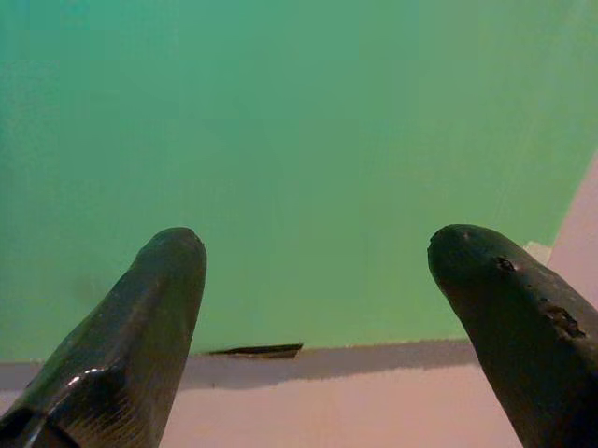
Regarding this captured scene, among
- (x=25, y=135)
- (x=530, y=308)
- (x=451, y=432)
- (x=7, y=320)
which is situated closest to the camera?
(x=530, y=308)

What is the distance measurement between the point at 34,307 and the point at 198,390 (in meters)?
0.121

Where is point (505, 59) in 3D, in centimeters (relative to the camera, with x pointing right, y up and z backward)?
(11.7, 9.1, -21.3)

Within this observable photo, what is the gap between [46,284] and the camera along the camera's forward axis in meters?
0.194

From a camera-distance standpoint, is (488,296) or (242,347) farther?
(242,347)

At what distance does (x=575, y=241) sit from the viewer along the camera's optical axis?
313 mm

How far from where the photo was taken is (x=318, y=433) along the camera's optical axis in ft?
1.050

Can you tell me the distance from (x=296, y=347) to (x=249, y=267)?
74mm

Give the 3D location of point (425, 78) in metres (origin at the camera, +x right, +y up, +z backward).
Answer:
(0.069, 0.077, -0.207)

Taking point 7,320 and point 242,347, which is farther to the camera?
point 242,347

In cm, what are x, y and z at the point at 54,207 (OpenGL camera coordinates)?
(-11.8, 0.6, -18.2)

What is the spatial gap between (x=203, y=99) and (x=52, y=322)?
14.4cm

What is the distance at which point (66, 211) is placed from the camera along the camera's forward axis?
0.184m

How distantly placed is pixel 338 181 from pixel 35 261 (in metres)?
0.163

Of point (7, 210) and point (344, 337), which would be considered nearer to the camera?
point (7, 210)

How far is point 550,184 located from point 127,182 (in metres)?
0.270

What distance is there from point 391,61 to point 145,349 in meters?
0.187

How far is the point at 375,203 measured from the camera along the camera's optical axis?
0.230 meters

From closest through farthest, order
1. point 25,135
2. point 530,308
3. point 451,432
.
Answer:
point 530,308
point 25,135
point 451,432

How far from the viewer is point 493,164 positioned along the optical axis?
0.793 ft

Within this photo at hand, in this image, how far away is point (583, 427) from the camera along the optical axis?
0.061 metres

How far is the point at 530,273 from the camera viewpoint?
70 mm

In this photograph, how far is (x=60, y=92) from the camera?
0.540 ft
